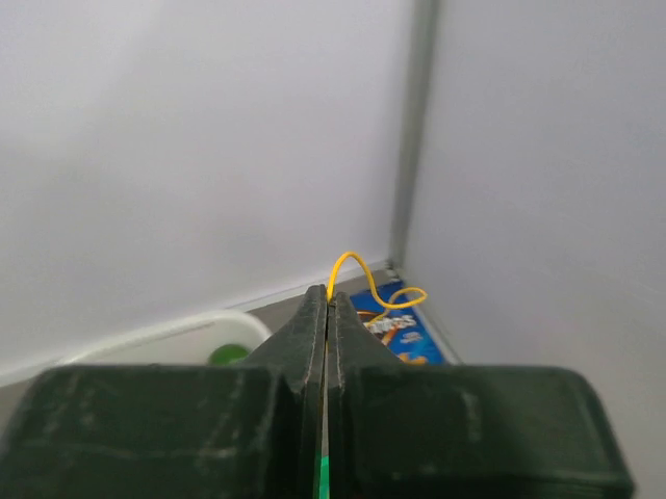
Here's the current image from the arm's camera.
(1) delta depth point <178, 101> vs point <640, 215>? I need it in inches.
Solution: 6.3
(2) Now find how far point <629, 152> is from point <59, 401>. I need it in inches.
Solution: 19.7
(3) How far back from the lens is point <59, 401>? I need it in inches.
Solution: 1.3
(4) Is it the case that point <20, 45> lies farther from the camera than point <198, 403>? (Y/N)
Solution: Y
(5) Depth to point <629, 152>, please. I need it in inches.
Solution: 15.9
(6) Depth reading at point <581, 26>? I need it in inches.
Solution: 16.5
